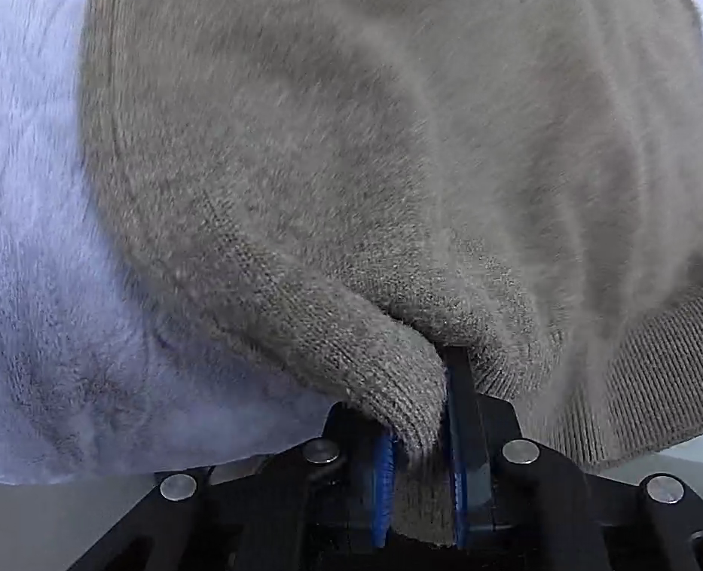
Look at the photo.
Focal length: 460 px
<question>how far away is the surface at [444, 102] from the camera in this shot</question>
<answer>138 mm</answer>
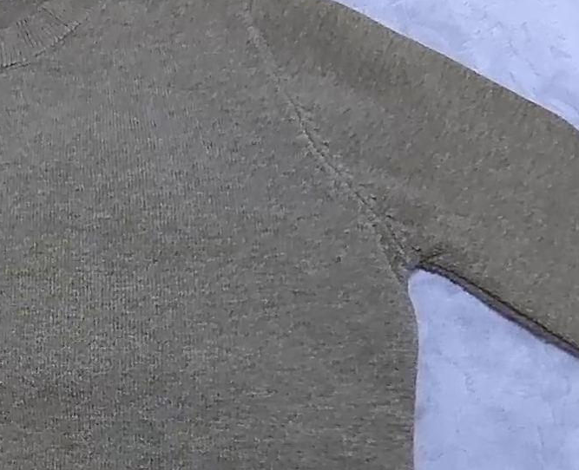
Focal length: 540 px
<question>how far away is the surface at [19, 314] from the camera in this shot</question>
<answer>205 mm</answer>
